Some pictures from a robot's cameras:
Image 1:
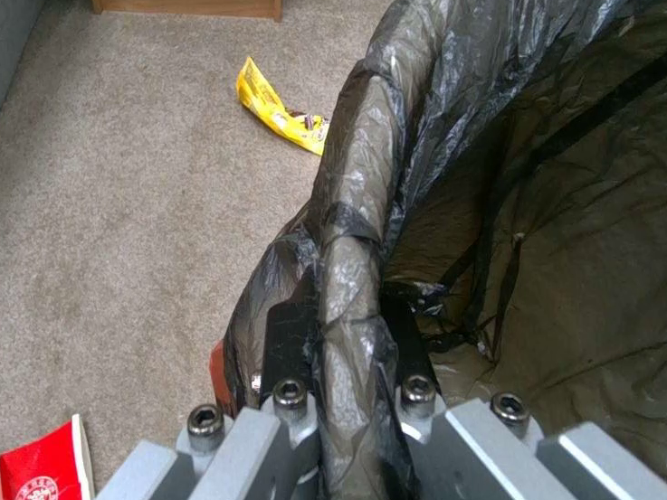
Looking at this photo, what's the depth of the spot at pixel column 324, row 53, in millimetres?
The spot at pixel column 324, row 53 sits about 804 millimetres away.
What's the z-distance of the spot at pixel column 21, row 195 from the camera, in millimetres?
I'd estimate 556 millimetres.
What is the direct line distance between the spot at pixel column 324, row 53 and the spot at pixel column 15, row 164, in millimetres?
Straight line: 513 millimetres.
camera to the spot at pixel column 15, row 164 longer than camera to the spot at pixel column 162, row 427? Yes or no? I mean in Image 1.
yes
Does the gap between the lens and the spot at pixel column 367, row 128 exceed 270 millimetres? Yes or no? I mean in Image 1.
no
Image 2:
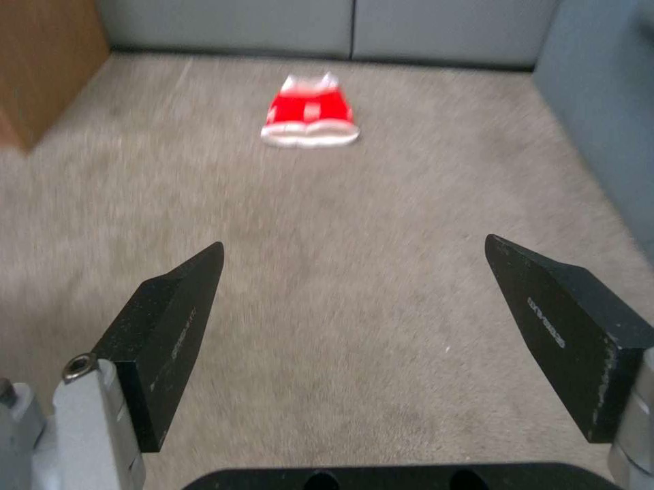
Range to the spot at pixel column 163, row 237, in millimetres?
Depth: 448 millimetres.
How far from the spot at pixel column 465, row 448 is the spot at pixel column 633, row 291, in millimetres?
Around 294 millimetres, point to point.
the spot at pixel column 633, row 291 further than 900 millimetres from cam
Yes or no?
no
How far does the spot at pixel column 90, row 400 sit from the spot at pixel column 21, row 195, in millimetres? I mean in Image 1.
Estimated: 273 millimetres.
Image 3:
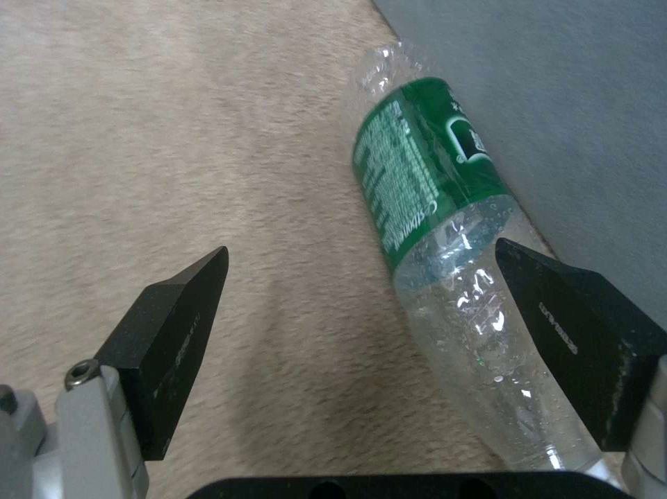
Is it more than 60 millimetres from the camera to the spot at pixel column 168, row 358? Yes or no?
yes
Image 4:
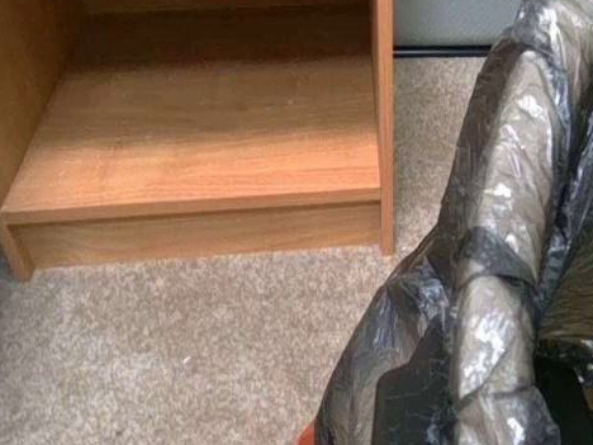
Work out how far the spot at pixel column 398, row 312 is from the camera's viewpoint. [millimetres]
The camera is 147 millimetres from the spot at pixel column 398, row 312.
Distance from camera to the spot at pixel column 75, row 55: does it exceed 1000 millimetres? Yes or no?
no
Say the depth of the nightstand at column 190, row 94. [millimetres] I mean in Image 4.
Looks like 698 millimetres.
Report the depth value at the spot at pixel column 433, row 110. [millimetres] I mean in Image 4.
Roughly 738 millimetres.
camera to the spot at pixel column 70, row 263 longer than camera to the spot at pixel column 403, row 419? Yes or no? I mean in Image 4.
yes
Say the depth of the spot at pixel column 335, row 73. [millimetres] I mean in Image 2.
702 millimetres or so.
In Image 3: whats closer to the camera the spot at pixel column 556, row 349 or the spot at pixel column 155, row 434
It looks like the spot at pixel column 155, row 434 is nearer.
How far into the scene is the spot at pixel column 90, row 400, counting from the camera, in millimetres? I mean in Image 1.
Roughly 429 millimetres from the viewpoint.
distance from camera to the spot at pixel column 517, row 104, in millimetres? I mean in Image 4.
The camera is 116 millimetres from the spot at pixel column 517, row 104.
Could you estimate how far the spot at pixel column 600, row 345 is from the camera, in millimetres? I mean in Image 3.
Somewhere near 84 millimetres.
